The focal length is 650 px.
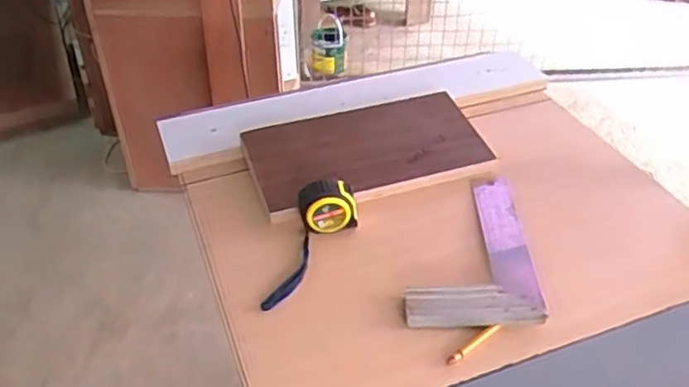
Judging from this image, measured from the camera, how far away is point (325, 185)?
73.2 centimetres

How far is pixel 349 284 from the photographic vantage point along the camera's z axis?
0.688 metres

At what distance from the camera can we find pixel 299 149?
0.821 metres

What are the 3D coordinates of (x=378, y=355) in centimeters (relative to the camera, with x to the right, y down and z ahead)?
(3.2, 15.3, 61.3)

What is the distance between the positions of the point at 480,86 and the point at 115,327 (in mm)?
1233

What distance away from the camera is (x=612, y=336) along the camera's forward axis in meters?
0.632

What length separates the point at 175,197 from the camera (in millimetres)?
2133

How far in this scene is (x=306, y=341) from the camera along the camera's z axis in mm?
631

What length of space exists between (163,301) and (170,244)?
20.5cm

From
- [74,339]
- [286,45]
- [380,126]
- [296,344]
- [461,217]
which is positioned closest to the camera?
[296,344]

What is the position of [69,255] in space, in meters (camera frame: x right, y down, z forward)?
(-0.830, 0.188, 1.963)

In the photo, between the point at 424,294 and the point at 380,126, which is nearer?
the point at 424,294

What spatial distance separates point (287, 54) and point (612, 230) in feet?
5.032

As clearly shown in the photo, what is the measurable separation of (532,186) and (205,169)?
1.356ft

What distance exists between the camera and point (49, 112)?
2.535 meters

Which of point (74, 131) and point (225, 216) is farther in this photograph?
point (74, 131)

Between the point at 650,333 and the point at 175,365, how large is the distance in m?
1.278

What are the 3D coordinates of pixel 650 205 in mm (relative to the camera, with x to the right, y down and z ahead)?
(362, 14, 771)

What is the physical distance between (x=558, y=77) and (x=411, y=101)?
2020mm

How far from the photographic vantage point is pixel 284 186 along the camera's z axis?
2.551 feet

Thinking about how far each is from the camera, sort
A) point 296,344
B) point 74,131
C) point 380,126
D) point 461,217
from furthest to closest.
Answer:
point 74,131
point 380,126
point 461,217
point 296,344

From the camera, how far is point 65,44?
2.578 metres
